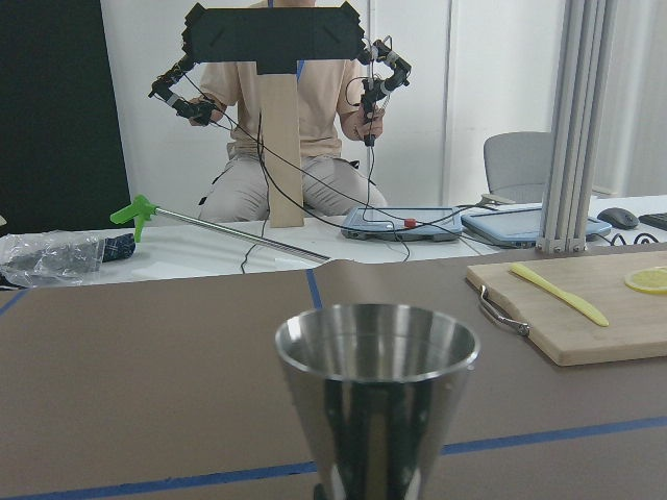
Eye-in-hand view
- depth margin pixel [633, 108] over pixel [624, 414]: 1.99 m
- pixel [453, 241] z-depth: 1.16 m
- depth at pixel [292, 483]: 0.34 m
